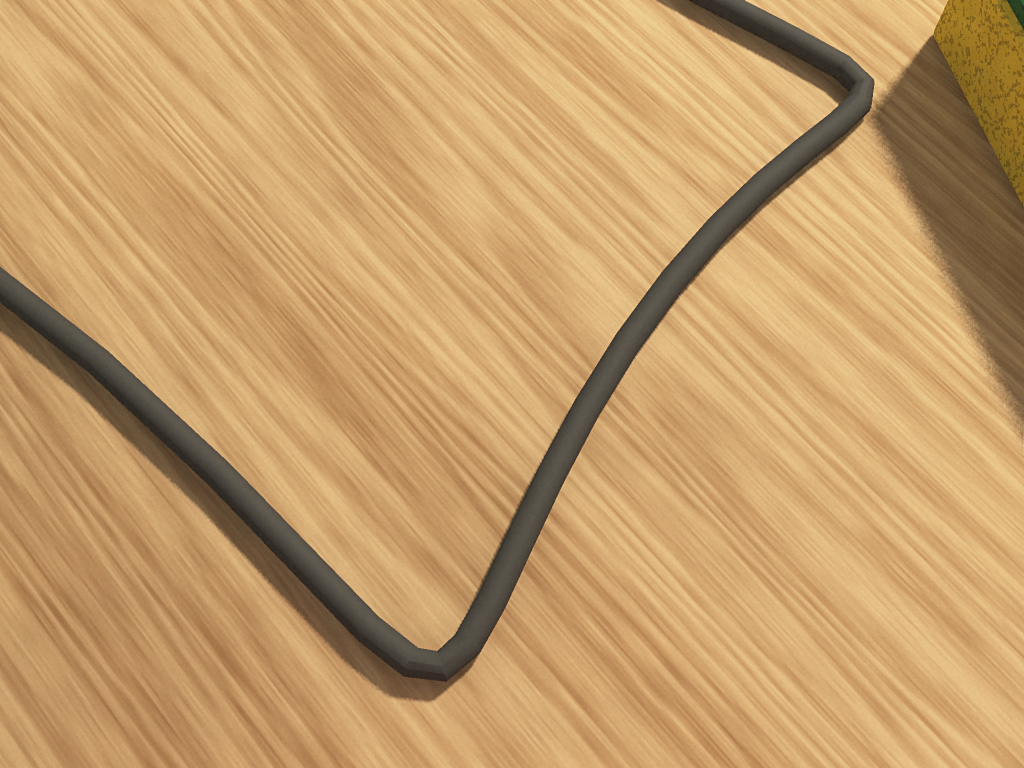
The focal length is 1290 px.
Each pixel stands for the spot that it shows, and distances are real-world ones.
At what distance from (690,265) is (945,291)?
58 mm

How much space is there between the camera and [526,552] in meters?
0.260

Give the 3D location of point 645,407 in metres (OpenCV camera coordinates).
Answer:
(0.029, 0.005, 0.279)

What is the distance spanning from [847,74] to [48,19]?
0.643 feet

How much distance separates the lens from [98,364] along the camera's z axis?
0.275m

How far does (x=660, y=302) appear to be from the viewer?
0.927 feet

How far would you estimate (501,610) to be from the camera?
0.256 metres

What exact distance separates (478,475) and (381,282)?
0.051 metres

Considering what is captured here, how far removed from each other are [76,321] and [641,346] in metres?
0.125

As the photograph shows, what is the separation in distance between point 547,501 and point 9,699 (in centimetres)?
11.2

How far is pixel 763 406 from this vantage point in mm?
279

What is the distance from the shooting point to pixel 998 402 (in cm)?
28.0

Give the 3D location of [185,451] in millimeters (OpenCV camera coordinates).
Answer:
(-68, 14, 267)

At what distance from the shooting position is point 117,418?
27.6cm

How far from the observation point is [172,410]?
0.897 feet

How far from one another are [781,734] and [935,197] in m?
0.131

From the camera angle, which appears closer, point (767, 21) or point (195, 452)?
point (195, 452)

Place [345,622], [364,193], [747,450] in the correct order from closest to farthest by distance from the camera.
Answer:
[345,622] → [747,450] → [364,193]

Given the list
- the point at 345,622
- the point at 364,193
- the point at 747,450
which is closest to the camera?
the point at 345,622

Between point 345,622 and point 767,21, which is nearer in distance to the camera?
point 345,622

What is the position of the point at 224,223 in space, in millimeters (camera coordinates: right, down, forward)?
(-66, -37, 296)

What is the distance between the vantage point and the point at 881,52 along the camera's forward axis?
318 mm
